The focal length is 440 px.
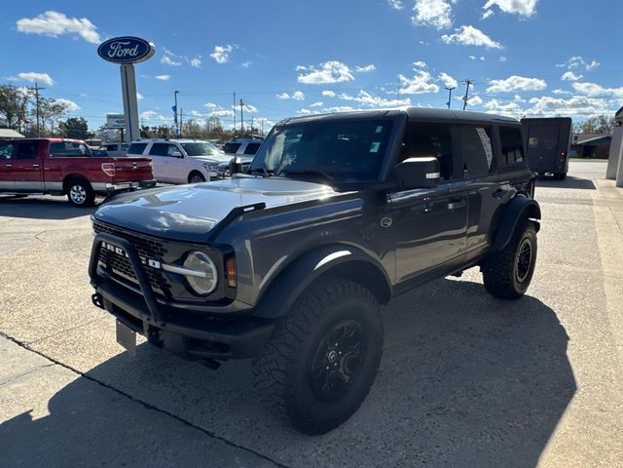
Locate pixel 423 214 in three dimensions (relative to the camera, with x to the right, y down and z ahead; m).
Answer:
(0.86, -0.14, 3.34)

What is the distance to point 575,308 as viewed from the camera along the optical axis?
15.2 ft

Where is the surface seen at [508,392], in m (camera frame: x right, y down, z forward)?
(1.37, 1.10, 3.05)

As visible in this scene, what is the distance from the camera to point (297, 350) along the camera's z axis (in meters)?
2.36

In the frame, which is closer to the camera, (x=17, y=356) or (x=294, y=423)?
(x=294, y=423)

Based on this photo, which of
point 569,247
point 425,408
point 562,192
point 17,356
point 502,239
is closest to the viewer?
point 425,408

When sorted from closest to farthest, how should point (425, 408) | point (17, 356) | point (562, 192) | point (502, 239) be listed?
1. point (425, 408)
2. point (17, 356)
3. point (502, 239)
4. point (562, 192)

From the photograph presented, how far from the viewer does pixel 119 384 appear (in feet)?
10.4

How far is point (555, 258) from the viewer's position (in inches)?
265

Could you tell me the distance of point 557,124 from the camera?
19766 millimetres

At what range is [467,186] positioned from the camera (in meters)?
3.86

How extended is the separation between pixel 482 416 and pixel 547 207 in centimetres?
1129

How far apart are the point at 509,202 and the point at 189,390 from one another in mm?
3586

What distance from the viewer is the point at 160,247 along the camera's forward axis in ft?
7.86

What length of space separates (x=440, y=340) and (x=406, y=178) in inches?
66.8

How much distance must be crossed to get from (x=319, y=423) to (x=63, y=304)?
3459mm

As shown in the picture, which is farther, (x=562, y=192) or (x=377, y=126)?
(x=562, y=192)

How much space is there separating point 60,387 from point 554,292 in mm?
5058

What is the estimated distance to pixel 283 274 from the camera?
242 cm

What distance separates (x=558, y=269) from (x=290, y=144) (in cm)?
446

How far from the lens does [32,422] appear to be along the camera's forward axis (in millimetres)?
2744

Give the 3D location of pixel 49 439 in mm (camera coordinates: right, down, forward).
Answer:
(-1543, 1205, 2582)

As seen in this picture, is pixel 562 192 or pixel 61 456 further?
pixel 562 192
